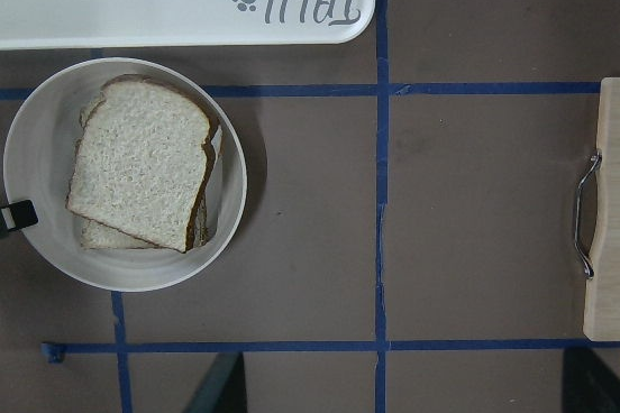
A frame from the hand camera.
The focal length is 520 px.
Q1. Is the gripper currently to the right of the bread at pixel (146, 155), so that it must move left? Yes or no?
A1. Yes

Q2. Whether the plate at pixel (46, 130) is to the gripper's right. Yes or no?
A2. No

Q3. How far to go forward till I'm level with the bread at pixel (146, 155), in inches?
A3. 10.8

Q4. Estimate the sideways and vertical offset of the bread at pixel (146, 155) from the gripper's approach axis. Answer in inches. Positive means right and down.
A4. (-7.5, -1.9)

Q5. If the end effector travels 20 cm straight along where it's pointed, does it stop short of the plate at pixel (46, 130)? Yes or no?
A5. Yes

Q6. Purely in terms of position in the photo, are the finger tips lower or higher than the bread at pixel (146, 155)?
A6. Lower

